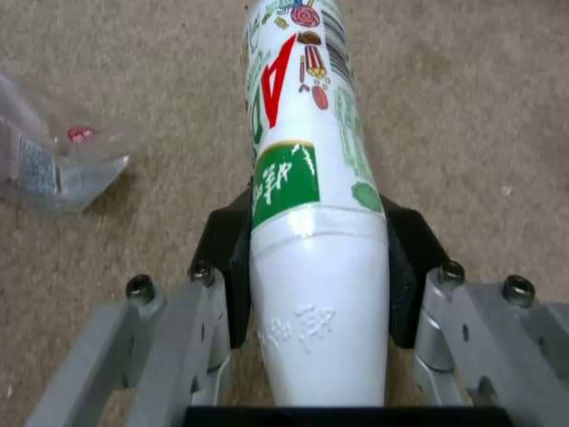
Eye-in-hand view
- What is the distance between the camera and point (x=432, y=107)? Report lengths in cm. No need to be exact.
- 19 centimetres
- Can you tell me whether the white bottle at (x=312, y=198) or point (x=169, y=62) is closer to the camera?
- The white bottle at (x=312, y=198)
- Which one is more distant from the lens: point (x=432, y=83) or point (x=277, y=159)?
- Point (x=432, y=83)
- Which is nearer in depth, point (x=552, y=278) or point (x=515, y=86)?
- Point (x=552, y=278)
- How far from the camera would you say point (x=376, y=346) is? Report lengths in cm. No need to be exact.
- 9 centimetres
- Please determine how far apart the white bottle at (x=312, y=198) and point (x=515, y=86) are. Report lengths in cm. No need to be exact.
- 20 centimetres
